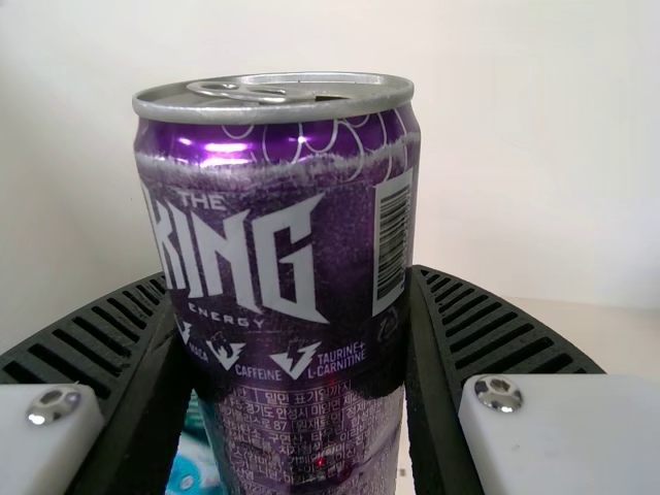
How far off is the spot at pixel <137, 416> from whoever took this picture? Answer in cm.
7.2 centimetres.
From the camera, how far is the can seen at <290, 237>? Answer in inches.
2.7 inches.
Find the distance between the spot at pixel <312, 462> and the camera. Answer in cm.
9.3 centimetres.
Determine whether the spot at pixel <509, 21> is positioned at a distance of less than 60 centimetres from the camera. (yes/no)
Yes.
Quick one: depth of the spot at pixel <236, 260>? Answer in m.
0.071 metres.
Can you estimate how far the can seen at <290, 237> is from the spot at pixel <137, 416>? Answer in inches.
1.7 inches.
